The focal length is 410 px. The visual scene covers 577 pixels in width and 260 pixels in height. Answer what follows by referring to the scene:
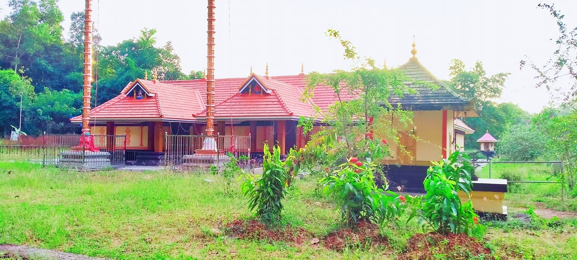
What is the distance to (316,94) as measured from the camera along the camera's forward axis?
2130cm

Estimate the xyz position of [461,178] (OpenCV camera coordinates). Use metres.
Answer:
(2.21, 0.63, 5.20)

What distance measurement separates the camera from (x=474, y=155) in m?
26.2

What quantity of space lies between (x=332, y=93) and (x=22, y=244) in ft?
54.4

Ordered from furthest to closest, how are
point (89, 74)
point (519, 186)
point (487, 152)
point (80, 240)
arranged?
point (487, 152), point (89, 74), point (519, 186), point (80, 240)

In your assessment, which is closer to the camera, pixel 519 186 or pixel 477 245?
pixel 477 245

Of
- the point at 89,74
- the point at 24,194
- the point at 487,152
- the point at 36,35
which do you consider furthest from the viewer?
the point at 36,35

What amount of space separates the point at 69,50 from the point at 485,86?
37567 mm

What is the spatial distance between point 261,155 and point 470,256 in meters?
14.5

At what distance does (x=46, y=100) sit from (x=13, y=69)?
8.94 meters

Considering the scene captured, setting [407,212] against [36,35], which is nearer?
[407,212]

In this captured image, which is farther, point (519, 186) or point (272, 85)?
point (272, 85)

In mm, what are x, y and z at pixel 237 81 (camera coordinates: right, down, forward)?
(-2960, -2818, 23641)

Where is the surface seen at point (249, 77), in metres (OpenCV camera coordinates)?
(-1.80, -2.44, 18.91)

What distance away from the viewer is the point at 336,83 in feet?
28.9

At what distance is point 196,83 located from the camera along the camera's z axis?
24500 millimetres

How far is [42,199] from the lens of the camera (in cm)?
876

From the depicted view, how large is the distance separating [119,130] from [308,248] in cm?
1777

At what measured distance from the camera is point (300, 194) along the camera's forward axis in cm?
928

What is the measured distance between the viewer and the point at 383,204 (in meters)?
5.39

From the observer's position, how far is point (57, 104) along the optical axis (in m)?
32.8

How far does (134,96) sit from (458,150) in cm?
1851

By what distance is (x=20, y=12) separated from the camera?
3856cm
